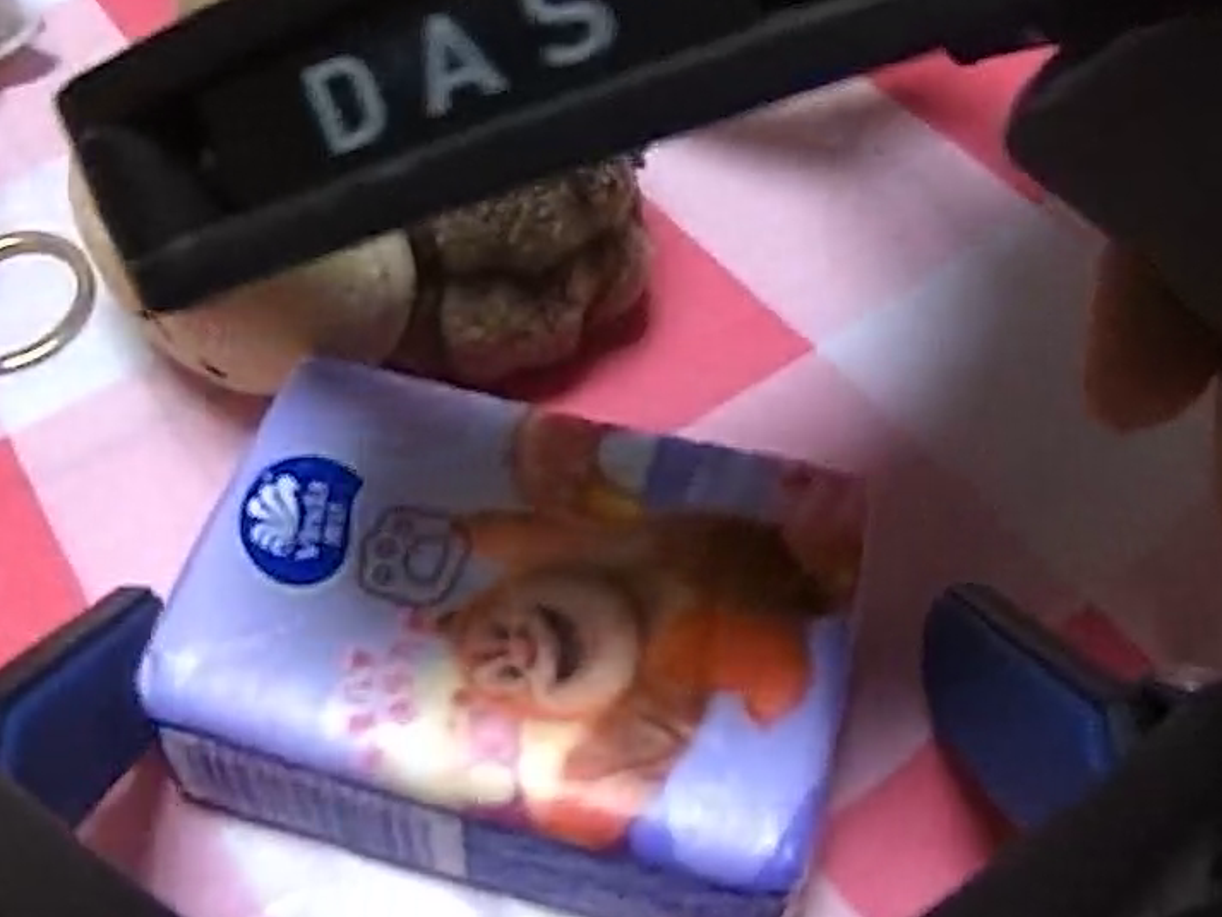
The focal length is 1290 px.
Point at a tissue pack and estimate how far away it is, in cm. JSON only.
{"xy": [499, 647], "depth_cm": 12.3}
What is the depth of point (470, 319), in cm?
16.6
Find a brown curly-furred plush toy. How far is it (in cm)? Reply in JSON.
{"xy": [539, 268], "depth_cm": 16.7}
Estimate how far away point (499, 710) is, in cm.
11.8
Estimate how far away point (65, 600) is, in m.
0.153
